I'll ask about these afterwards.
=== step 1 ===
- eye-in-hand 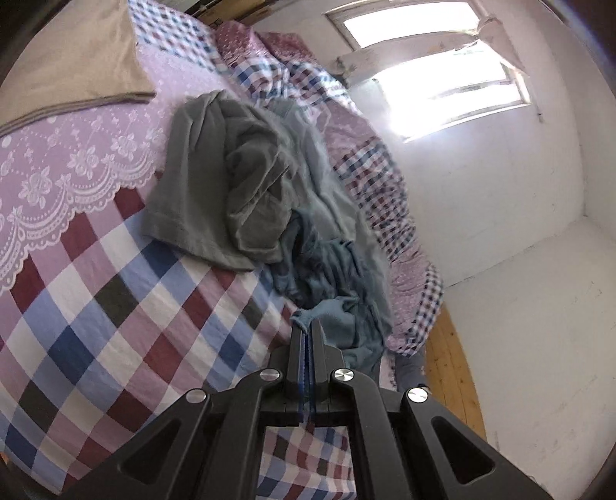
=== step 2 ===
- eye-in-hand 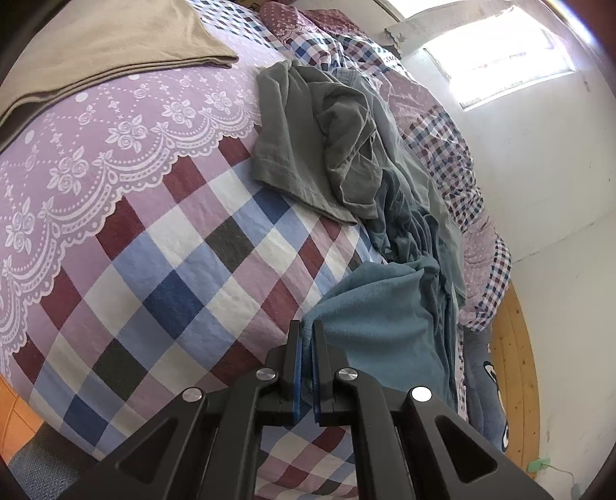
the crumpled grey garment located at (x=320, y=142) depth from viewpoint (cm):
22.3
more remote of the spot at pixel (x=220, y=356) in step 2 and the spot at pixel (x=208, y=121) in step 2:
spot at pixel (x=208, y=121) in step 2
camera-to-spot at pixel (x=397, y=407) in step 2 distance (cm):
6.6
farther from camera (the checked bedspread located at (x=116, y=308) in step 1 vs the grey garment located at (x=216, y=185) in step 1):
grey garment
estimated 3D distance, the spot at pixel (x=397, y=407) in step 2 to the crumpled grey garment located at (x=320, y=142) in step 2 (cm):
23.8
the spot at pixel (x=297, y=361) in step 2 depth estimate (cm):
9.2
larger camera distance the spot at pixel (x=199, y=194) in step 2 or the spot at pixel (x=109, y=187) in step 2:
spot at pixel (x=199, y=194) in step 2
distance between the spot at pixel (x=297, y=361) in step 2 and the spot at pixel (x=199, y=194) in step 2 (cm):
10.7
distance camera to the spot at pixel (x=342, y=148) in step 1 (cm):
77.0
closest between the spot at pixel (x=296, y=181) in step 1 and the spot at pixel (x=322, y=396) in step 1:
spot at pixel (x=322, y=396) in step 1
